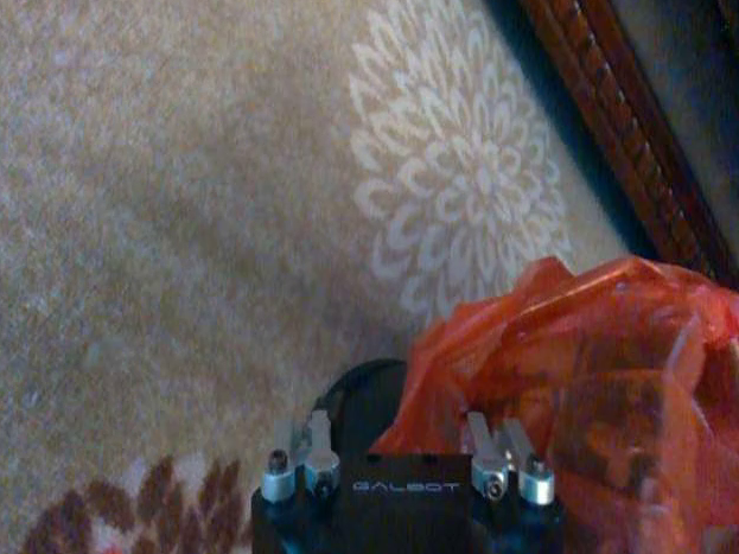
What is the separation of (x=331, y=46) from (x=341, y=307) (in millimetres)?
212

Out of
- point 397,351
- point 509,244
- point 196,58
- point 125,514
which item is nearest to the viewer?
point 125,514

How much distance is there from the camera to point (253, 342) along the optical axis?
0.316 meters

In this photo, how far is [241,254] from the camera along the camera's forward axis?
1.057 ft

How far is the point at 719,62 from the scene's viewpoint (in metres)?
0.479

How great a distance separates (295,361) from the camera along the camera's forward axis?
335 mm

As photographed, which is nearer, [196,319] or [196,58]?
[196,319]

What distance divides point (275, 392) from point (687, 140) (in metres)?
0.627

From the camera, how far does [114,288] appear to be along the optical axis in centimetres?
26.7

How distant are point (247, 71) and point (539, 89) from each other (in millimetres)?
518

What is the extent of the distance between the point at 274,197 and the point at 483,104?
351 mm

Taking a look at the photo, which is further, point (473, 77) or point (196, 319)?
point (473, 77)

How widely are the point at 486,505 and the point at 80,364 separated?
26.0cm

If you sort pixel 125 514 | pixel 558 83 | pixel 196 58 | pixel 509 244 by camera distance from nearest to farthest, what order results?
pixel 125 514 → pixel 196 58 → pixel 509 244 → pixel 558 83

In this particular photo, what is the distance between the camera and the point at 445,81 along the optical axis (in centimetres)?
51.0

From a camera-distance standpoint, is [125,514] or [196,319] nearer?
[125,514]

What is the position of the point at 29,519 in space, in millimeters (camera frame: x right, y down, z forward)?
(-198, 106, 222)

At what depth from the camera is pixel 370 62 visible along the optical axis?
0.439 m

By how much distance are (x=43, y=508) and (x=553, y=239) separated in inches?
25.42

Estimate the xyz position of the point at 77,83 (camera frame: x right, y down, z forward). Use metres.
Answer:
(-0.210, -0.104, 0.276)

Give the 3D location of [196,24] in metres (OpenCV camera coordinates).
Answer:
(-0.151, -0.165, 0.334)

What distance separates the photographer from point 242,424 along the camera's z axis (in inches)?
11.85

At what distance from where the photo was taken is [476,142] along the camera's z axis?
1.743ft
